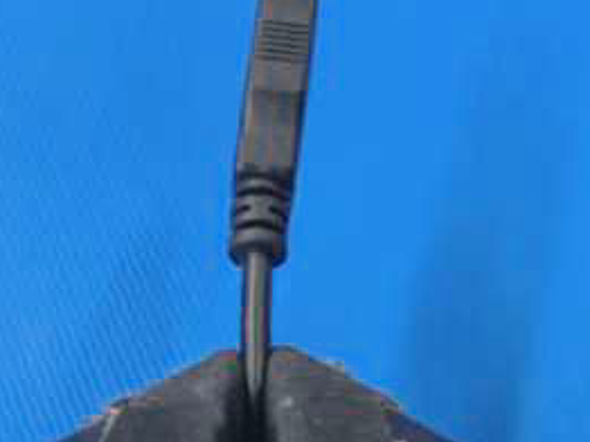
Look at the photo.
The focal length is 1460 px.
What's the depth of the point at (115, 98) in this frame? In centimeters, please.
22.7 centimeters
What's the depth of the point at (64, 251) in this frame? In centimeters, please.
21.4 centimeters
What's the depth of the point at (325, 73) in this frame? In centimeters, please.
22.9 centimeters
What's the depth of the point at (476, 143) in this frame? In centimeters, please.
22.2 centimeters
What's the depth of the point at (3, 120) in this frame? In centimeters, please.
22.6 centimeters
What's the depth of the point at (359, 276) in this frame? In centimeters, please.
21.2 centimeters
